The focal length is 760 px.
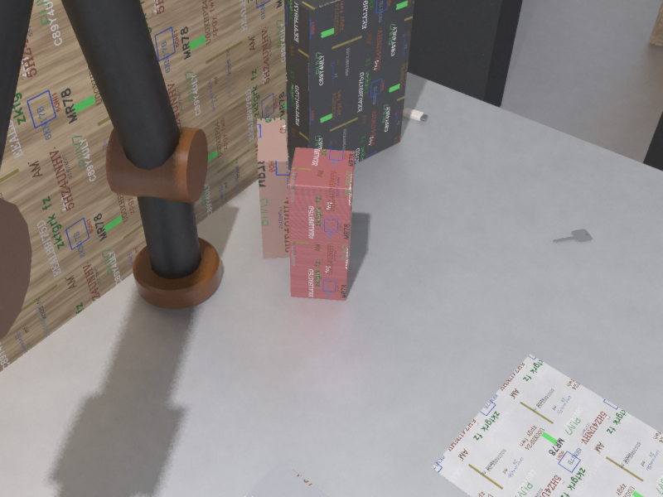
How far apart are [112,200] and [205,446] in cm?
47.7

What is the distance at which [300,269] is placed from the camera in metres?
0.964

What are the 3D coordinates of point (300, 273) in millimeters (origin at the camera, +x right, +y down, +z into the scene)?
(-40, 32, 969)

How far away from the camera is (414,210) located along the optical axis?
1132mm

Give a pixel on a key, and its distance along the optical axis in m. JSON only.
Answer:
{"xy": [576, 236], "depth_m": 1.093}

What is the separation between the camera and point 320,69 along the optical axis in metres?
1.040

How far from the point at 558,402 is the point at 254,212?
50.5 cm

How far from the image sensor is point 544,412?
34.52 inches

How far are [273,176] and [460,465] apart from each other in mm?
412

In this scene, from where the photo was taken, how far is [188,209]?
36.00 inches

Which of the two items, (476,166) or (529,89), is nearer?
(476,166)

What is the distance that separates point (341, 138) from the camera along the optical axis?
3.783 feet

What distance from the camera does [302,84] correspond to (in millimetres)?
1058

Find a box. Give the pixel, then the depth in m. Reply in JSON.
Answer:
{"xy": [320, 222], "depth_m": 0.905}

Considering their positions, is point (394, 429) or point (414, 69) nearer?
point (394, 429)

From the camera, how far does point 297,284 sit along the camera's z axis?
98.3cm

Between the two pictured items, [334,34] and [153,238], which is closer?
[153,238]

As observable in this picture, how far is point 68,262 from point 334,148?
0.437 metres

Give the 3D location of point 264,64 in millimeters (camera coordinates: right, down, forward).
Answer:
(-117, -322, 1321)

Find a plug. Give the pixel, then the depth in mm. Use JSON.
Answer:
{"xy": [414, 114], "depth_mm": 1303}
